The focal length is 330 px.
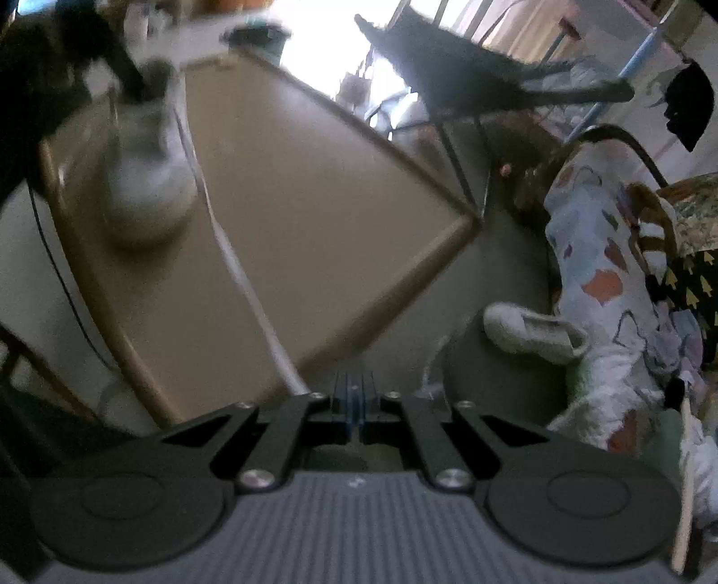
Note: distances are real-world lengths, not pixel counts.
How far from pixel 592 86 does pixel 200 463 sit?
3.347 feet

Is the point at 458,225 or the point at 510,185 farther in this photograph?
the point at 510,185

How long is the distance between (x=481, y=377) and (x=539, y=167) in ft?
3.233

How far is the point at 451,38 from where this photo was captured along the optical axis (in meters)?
0.909

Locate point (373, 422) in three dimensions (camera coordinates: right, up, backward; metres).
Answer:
(0.005, -0.034, -0.090)

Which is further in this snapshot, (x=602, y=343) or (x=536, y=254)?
(x=536, y=254)

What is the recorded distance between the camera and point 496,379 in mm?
533

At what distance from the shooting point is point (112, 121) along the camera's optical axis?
0.201 meters

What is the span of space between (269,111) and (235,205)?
169mm

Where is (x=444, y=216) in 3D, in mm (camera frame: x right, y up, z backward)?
(97, 94, -353)

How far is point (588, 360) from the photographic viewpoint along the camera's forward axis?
0.498 metres

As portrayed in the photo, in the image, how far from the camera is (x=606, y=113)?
2.982 ft

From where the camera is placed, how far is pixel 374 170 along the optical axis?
355 mm

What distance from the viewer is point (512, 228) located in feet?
3.807

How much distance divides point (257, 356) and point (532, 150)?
4.762ft

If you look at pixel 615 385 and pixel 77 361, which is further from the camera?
pixel 77 361

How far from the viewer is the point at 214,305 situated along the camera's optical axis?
0.235 metres

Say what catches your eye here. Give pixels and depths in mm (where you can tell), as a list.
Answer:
- table (314, 202): 308 mm
- blurred sneaker (148, 179): 215 mm
- patterned quilt (597, 251): 609 mm
- lace (251, 292)
